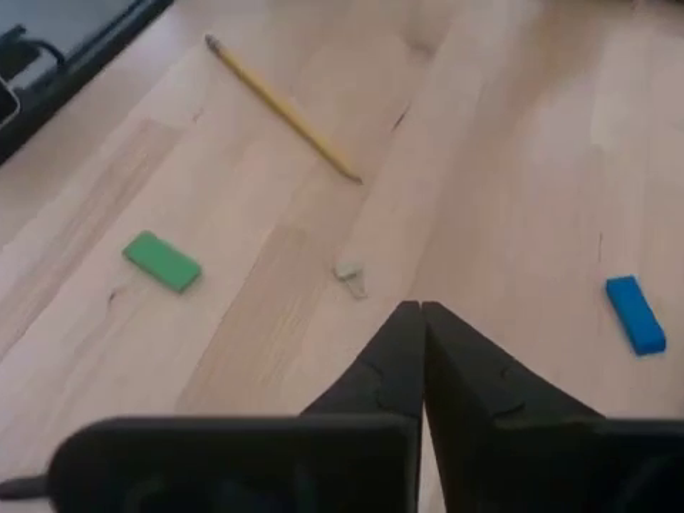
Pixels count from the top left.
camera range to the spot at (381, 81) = 0.376 m
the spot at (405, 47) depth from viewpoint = 0.399 m
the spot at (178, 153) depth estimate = 0.335 m
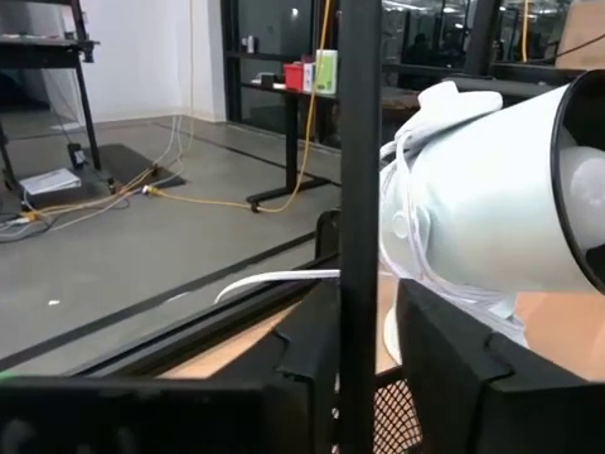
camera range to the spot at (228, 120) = 5.162 m
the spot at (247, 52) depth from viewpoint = 4.620 m
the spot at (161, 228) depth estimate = 2.392 m
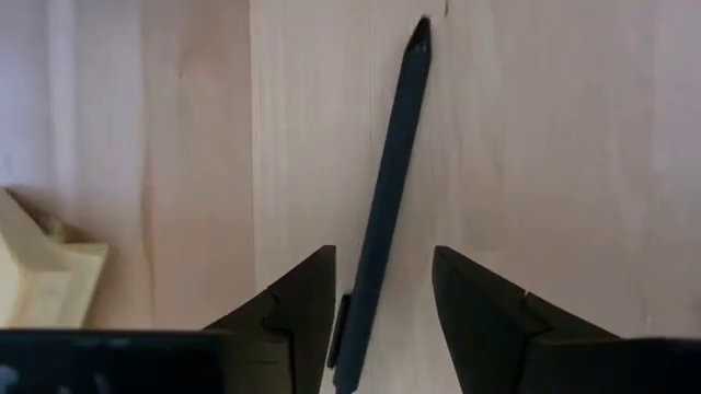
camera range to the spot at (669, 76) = 0.112 m
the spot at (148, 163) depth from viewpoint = 0.148 m
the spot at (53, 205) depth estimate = 0.158 m
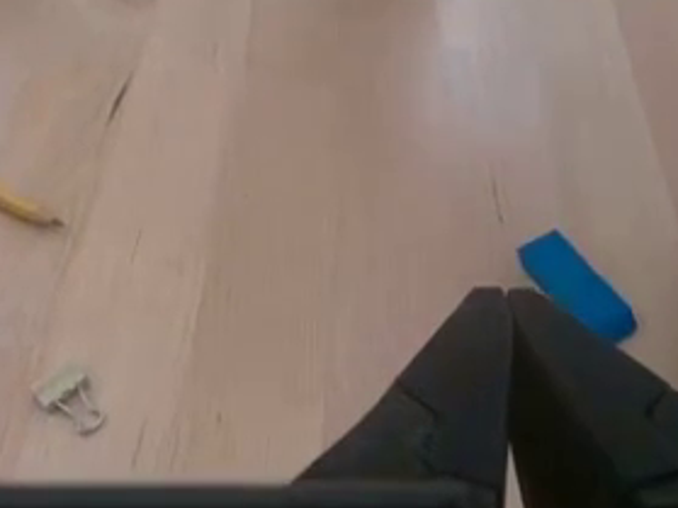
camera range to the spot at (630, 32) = 0.382 m
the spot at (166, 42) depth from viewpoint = 0.383 m
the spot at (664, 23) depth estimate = 0.386 m
